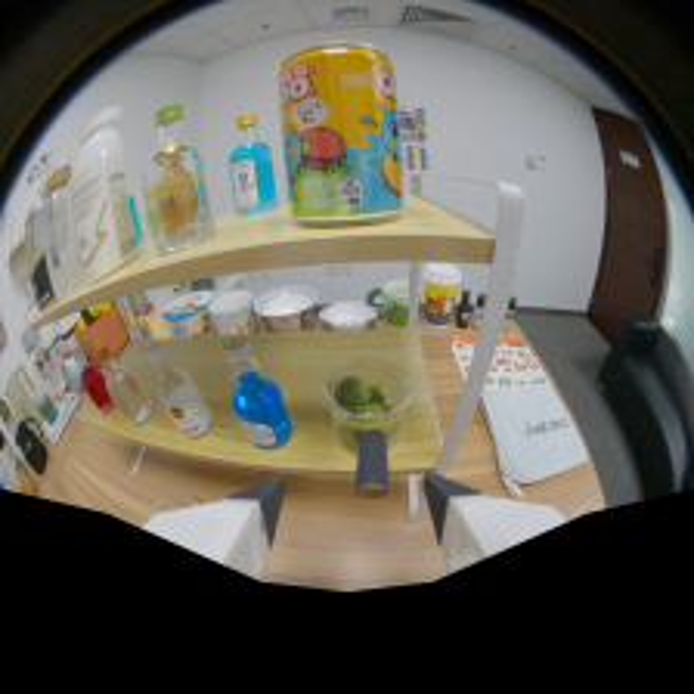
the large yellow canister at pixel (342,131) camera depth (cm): 7.8
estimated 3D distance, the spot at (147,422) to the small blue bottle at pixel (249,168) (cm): 28.0
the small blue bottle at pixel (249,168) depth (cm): 17.1
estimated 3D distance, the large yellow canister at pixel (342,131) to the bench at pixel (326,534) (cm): 37.6
